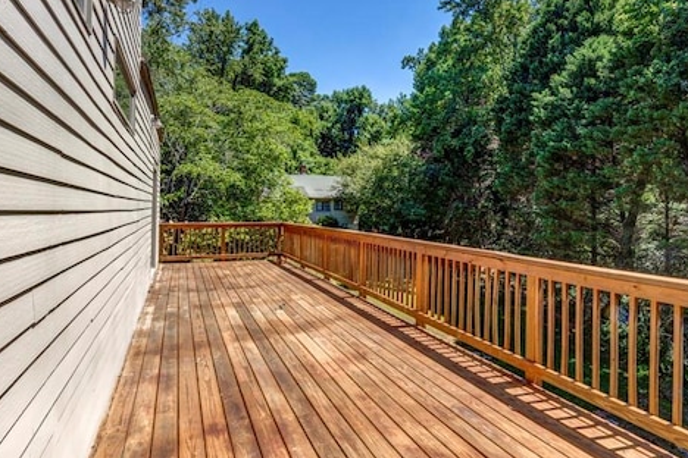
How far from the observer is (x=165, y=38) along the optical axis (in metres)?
13.3

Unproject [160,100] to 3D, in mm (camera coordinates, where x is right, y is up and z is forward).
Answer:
(-5302, 3769, 12490)

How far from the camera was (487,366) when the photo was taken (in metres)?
3.49

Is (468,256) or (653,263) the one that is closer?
(468,256)

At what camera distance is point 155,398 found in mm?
3035

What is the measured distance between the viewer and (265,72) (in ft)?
91.1

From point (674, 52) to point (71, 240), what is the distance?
10.9 metres

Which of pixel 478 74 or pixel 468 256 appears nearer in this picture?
pixel 468 256

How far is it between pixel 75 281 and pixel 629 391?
299cm

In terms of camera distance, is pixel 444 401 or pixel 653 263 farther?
pixel 653 263

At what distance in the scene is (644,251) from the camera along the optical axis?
33.6ft

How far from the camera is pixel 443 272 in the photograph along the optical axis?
4.17 m

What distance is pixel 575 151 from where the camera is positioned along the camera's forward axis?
34.9 feet

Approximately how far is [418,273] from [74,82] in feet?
11.1

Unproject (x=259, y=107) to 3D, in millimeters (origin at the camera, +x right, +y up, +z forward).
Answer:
(-2823, 4106, 14360)

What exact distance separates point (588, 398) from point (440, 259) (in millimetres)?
1759

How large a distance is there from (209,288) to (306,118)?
565 inches

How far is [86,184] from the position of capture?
227 centimetres

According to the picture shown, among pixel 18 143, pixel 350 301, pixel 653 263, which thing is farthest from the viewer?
pixel 653 263

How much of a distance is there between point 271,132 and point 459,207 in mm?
7036

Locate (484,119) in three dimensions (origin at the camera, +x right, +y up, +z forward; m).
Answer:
(4.88, 3.83, 14.64)

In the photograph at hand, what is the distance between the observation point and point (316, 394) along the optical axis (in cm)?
302

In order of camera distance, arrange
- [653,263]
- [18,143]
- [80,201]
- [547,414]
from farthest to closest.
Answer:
[653,263], [547,414], [80,201], [18,143]
